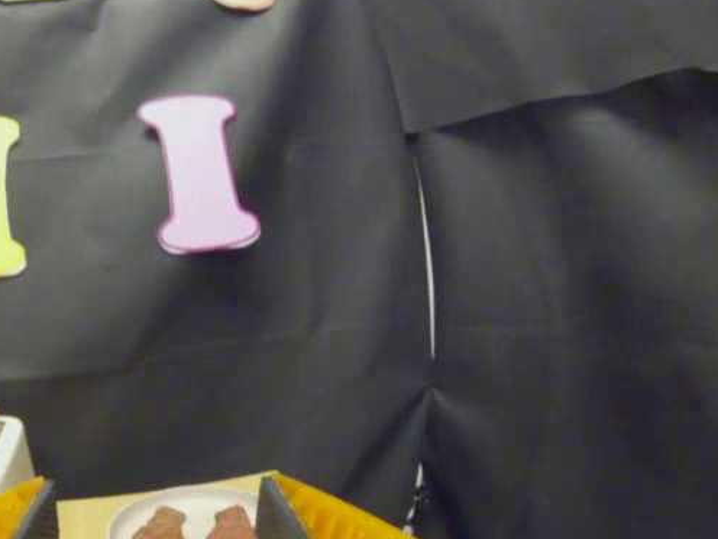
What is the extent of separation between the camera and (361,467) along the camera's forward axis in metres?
0.879

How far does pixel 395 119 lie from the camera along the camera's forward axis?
0.965 m

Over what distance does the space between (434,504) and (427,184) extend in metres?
0.761

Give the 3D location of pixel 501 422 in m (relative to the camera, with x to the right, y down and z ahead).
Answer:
(0.299, 0.304, 0.826)

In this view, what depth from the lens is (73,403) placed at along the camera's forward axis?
22.72 inches

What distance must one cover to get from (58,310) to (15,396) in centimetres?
17.1

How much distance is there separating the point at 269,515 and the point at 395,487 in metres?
0.929

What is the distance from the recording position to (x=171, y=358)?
0.673 m

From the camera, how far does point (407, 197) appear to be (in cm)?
94.7

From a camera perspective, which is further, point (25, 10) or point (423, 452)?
point (423, 452)

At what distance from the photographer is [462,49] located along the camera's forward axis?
0.847 m

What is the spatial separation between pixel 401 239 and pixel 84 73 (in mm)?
686

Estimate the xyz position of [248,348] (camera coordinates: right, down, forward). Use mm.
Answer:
(-182, 149, 748)

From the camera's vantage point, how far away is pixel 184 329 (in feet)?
2.261

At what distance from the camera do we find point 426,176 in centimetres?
95.5

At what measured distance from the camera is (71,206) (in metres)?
0.612

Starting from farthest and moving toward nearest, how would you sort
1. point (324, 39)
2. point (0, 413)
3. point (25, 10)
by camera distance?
point (324, 39), point (25, 10), point (0, 413)

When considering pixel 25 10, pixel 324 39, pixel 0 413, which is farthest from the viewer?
pixel 324 39

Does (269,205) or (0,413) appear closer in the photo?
(0,413)

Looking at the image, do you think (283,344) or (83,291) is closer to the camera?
(83,291)

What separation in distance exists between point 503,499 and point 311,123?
0.890 meters

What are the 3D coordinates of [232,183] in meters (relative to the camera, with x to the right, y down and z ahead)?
(-0.206, -0.166, 0.754)

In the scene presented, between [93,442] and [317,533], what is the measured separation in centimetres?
66.4
